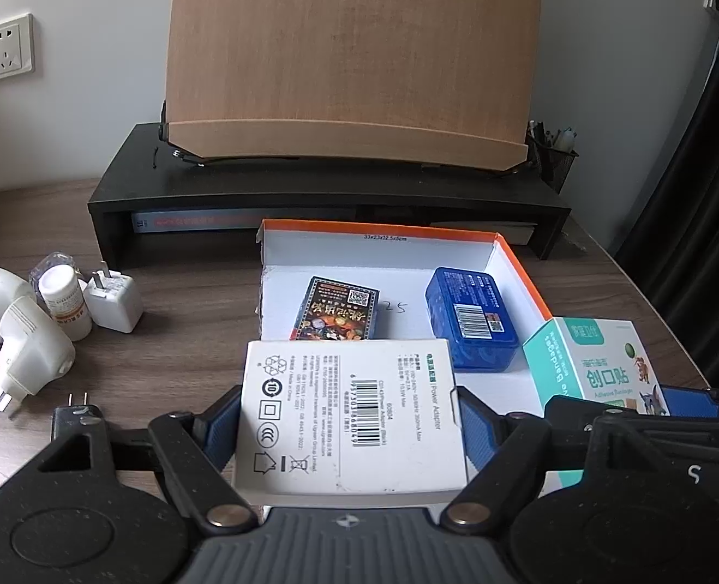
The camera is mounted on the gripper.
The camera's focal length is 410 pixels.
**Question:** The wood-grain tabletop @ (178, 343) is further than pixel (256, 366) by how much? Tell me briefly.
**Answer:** Around 153 millimetres deeper.

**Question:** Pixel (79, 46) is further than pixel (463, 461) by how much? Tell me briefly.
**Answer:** Around 224 millimetres deeper.

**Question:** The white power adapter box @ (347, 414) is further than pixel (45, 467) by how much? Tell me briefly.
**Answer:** Around 64 millimetres deeper.

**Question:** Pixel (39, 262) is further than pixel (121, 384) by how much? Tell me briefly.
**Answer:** Around 71 millimetres deeper.

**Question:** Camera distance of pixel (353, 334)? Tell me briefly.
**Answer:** Roughly 295 millimetres from the viewpoint.

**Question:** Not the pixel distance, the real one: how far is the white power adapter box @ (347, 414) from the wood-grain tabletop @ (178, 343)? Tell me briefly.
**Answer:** About 211 millimetres, straight-line.

